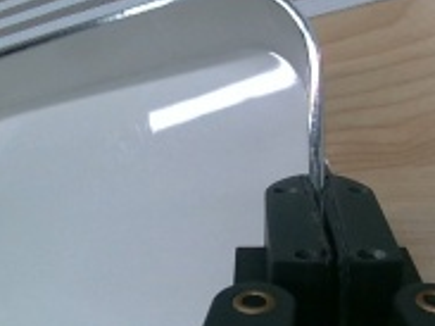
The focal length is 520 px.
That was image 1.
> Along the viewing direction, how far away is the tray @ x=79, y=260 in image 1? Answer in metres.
Approximately 0.163 m
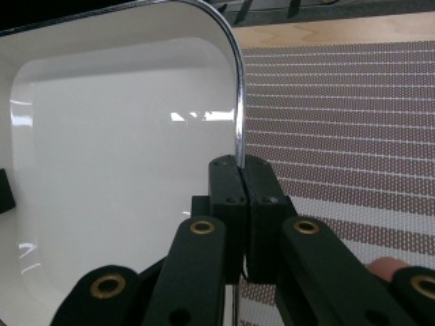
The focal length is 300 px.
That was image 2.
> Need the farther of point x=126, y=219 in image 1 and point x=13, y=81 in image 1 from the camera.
Point x=13, y=81 in image 1
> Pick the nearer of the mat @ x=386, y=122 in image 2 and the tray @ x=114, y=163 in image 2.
The tray
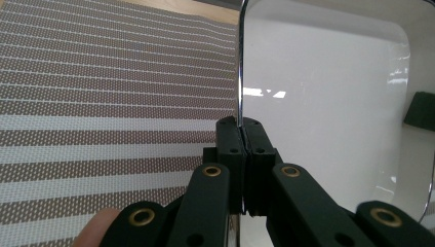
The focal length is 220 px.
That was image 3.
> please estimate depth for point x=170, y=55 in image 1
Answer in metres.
Approximately 0.167 m
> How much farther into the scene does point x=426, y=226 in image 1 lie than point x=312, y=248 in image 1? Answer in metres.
Approximately 0.080 m
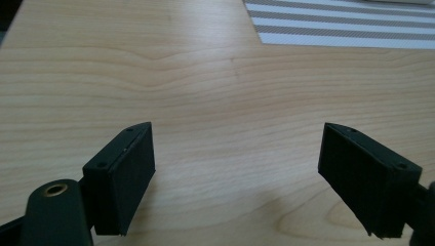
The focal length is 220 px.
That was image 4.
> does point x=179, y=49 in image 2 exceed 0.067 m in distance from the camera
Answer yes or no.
Yes
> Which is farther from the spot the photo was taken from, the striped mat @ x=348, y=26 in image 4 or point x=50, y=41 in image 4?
The striped mat @ x=348, y=26 in image 4
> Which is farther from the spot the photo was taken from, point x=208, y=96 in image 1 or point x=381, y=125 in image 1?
Point x=381, y=125 in image 1
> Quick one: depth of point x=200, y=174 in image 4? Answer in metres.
Approximately 0.116 m
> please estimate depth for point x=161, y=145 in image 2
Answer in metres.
Approximately 0.137 m
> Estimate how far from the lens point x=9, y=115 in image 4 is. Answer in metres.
Approximately 0.116 m
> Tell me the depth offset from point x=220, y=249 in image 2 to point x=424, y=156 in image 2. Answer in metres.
Approximately 0.122 m
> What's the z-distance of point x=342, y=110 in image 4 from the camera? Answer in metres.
Approximately 0.159 m
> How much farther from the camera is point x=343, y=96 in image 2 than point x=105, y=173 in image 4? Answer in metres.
0.163 m
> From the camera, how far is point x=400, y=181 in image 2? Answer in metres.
Approximately 0.179 m
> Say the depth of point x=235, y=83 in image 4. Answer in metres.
Approximately 0.155 m
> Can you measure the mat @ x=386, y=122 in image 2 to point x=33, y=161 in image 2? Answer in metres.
Approximately 0.226 m
